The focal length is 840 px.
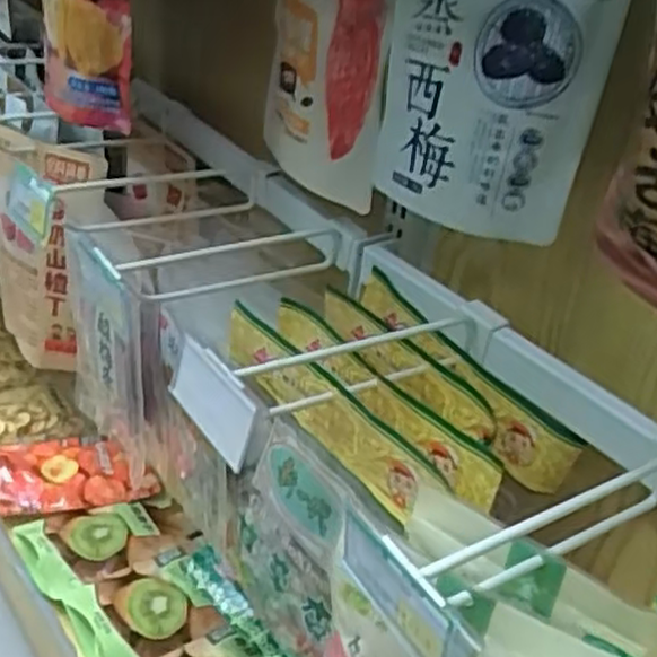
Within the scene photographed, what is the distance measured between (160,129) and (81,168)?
0.132 metres

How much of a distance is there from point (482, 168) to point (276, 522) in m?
0.275

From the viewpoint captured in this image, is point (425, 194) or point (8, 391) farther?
point (8, 391)

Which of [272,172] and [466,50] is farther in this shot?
[272,172]

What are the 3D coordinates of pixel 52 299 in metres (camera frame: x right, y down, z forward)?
(-0.274, -0.029, 0.815)

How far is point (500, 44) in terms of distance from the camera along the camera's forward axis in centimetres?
47.6

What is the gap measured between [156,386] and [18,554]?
9.60 inches

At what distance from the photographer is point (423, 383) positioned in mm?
570

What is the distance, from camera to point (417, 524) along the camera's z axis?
477mm

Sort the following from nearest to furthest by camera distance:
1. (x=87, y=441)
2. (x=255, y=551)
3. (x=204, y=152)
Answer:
(x=255, y=551) < (x=204, y=152) < (x=87, y=441)

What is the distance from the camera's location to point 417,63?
0.510 meters

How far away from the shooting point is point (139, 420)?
72.6 cm

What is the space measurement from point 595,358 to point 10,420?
0.638 m

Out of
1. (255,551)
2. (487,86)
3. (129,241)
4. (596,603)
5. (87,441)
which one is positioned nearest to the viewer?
(596,603)

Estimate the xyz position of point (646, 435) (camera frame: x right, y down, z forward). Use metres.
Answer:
(0.181, 0.061, 0.497)

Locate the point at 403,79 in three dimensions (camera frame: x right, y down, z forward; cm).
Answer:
(4.6, -15.5, 52.4)

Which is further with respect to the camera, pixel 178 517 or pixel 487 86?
pixel 178 517

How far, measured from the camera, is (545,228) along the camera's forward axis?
509 mm

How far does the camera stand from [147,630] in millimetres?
721

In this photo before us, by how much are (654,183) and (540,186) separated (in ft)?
0.378

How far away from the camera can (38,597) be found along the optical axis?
76.3cm

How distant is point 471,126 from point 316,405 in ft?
0.633

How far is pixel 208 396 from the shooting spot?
45.4 centimetres
